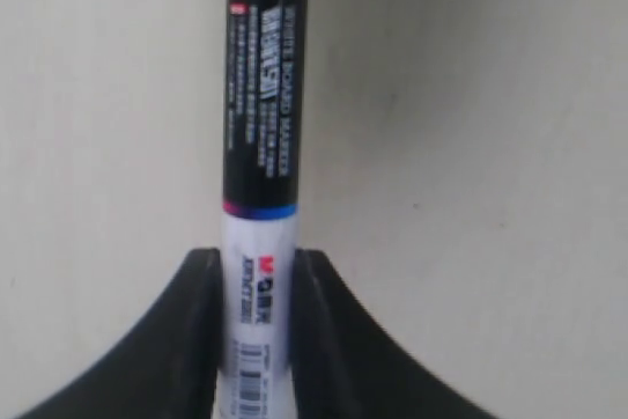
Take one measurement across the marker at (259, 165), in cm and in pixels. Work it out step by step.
True span ≈ 1.3 cm
Edge pixels: (224, 165), (298, 167)
Span in the image = √((298 - 224)² + (167 - 165)²) = 74 px
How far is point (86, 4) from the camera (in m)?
0.15
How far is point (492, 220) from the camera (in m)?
0.14
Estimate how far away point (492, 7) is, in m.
0.12
